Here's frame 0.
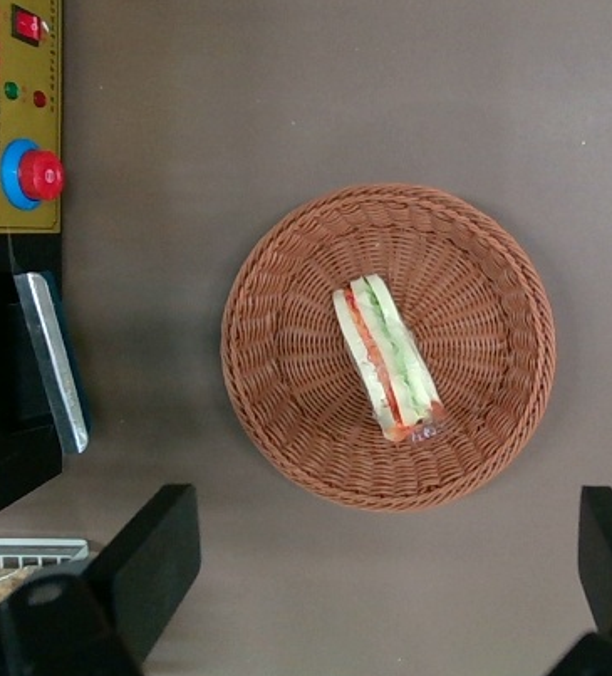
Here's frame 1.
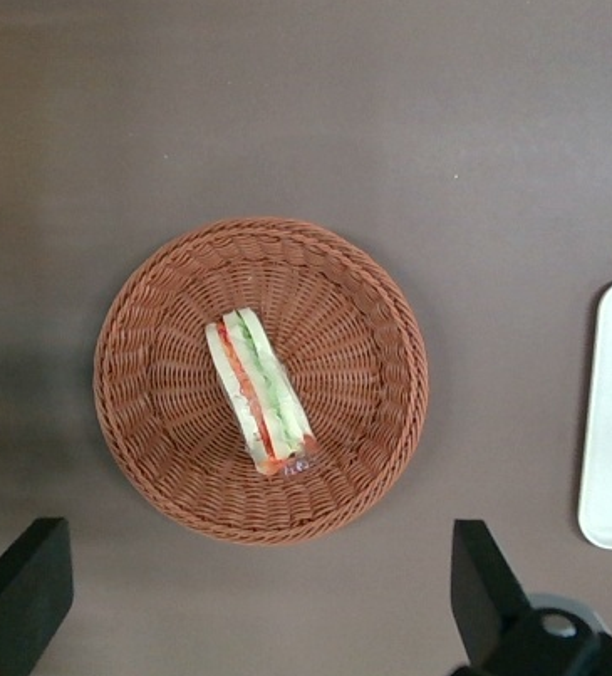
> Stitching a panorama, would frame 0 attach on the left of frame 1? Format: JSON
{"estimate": "yes"}
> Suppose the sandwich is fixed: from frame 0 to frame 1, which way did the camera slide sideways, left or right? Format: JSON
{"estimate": "right"}
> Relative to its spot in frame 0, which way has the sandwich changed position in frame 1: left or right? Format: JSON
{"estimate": "left"}
